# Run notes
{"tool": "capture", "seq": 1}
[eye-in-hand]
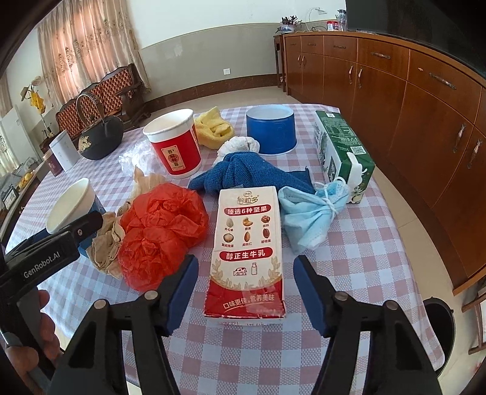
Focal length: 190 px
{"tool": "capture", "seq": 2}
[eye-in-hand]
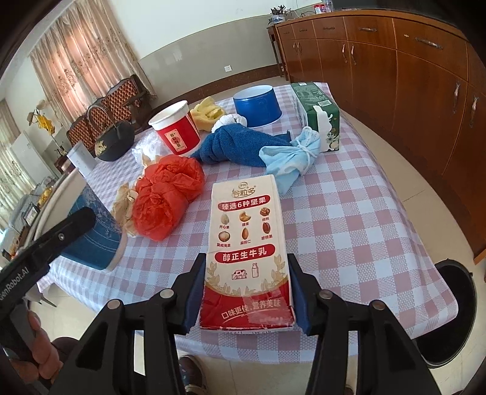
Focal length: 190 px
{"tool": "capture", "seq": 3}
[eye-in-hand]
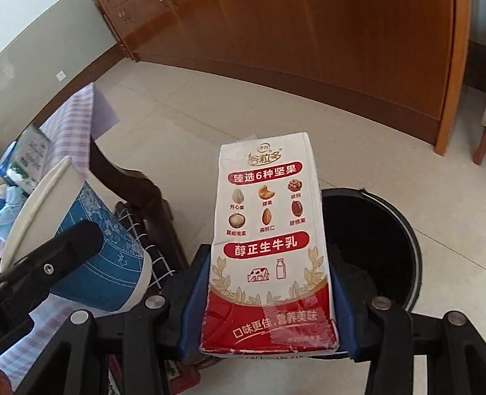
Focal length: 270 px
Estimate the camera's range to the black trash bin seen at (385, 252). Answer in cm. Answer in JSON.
{"value_cm": 39.3}

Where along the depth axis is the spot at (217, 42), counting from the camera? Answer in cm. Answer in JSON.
{"value_cm": 98.0}

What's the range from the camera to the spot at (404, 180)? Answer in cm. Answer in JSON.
{"value_cm": 59.1}

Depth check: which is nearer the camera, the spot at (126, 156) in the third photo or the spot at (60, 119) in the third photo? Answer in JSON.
{"value": "spot at (60, 119) in the third photo"}

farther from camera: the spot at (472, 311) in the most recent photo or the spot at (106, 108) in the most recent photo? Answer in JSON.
{"value": "spot at (106, 108) in the most recent photo"}

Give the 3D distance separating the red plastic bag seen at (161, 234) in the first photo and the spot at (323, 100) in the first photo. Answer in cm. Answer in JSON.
{"value_cm": 155.1}

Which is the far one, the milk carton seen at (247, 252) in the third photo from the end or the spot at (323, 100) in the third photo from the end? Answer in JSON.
{"value": "spot at (323, 100) in the third photo from the end"}

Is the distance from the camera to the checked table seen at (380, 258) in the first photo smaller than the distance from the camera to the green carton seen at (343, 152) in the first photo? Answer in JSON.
{"value": true}

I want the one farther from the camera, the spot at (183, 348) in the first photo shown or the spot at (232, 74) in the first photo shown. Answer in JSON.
{"value": "spot at (232, 74) in the first photo shown"}

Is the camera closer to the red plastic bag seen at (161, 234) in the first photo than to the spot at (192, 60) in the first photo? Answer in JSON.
{"value": true}

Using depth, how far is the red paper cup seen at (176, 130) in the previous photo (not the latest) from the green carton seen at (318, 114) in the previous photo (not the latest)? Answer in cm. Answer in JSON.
{"value_cm": 19.5}

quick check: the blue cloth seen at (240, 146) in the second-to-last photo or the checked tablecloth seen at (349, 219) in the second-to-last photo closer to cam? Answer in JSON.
{"value": "checked tablecloth"}

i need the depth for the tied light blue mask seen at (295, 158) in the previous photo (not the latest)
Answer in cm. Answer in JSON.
{"value_cm": 16.3}

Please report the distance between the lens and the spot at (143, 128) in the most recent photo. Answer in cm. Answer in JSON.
{"value_cm": 120.0}

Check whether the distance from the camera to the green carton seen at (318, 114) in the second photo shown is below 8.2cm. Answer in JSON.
{"value": false}

